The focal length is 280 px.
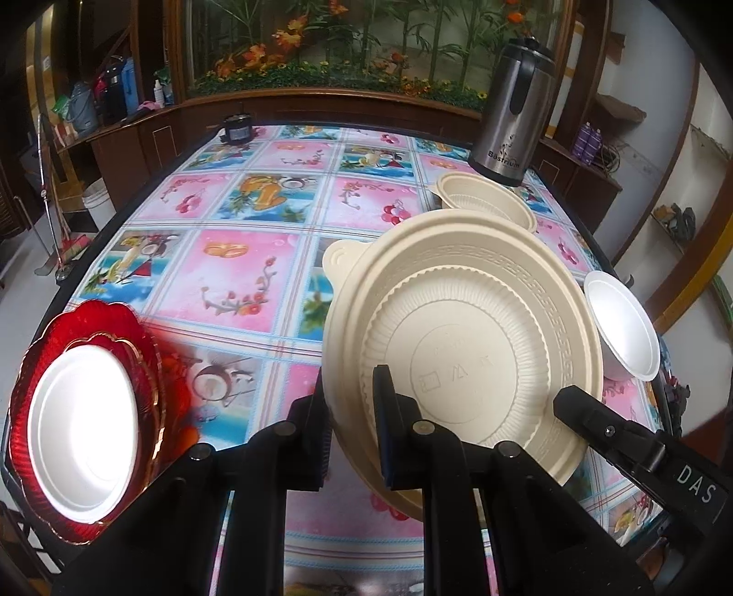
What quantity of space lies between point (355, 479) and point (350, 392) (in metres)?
0.109

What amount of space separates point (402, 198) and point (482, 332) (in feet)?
0.904

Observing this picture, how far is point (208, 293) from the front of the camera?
247mm

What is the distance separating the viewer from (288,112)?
3.462ft

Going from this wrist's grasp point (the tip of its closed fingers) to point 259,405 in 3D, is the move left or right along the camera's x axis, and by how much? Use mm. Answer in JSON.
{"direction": "left", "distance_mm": 67}

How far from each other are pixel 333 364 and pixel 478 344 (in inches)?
3.75

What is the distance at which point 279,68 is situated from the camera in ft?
3.042

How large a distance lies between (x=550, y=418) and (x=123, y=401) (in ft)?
0.827

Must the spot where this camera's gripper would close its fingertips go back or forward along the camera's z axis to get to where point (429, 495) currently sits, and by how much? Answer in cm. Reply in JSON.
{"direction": "back", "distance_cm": 7.7}

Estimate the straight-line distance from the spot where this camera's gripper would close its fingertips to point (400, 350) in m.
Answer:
0.029

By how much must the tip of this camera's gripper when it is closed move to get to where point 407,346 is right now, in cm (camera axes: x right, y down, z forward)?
(2.8, -1.1, 1.2)

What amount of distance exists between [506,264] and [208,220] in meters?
0.330

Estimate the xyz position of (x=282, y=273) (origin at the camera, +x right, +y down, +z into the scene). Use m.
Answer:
(-0.068, -0.027, 0.270)

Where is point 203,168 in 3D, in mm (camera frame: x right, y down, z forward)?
(-264, -234, 411)

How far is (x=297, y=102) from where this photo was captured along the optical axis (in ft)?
3.344

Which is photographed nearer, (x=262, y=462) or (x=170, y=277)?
(x=262, y=462)

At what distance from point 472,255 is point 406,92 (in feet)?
4.151

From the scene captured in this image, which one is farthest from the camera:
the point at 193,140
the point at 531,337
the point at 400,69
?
the point at 193,140

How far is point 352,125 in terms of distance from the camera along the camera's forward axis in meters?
0.559

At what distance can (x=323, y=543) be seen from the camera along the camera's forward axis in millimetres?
129

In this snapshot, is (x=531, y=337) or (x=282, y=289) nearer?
(x=531, y=337)

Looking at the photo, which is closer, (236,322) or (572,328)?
(572,328)

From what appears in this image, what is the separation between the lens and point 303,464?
0.068 meters

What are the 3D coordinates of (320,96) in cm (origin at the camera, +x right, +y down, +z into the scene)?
(-14.3, -89.5, 99.6)

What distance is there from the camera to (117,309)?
0.173 metres

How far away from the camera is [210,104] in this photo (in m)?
0.982

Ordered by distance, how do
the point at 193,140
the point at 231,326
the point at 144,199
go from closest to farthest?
1. the point at 231,326
2. the point at 144,199
3. the point at 193,140
